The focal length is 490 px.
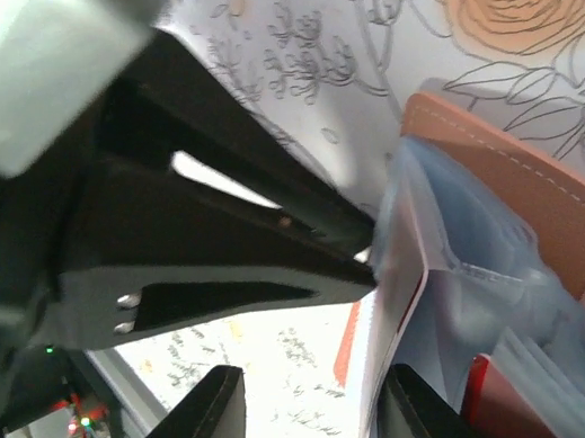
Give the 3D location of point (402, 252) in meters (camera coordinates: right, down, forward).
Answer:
(0.026, 0.008, 0.113)

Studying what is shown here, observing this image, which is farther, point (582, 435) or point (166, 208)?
point (166, 208)

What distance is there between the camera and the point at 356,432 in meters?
0.174

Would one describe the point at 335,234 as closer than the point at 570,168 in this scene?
No

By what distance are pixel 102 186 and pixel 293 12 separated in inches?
3.36

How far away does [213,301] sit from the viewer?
13.0 centimetres

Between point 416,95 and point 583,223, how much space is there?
0.048m

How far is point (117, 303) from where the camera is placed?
0.368 feet

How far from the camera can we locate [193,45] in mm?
186

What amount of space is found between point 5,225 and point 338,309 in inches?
4.28

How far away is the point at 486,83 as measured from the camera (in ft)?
0.348

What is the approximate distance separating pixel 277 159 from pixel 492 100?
0.051 metres

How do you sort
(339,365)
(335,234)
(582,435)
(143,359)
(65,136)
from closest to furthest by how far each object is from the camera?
(582,435)
(65,136)
(335,234)
(339,365)
(143,359)

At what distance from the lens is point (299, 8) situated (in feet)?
0.462

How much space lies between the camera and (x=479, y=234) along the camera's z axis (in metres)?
0.103

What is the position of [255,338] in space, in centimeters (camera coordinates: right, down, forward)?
(-1.6, 5.1, 21.0)

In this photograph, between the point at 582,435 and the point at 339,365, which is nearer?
the point at 582,435

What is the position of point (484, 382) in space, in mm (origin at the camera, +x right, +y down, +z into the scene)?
(28, 24, 70)

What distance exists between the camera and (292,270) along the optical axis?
0.370 feet

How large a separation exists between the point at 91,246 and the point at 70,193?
0.010 m

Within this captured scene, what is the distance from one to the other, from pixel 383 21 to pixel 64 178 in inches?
3.31

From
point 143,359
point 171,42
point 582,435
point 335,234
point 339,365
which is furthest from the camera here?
point 143,359

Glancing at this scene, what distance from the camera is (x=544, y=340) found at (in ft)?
0.298
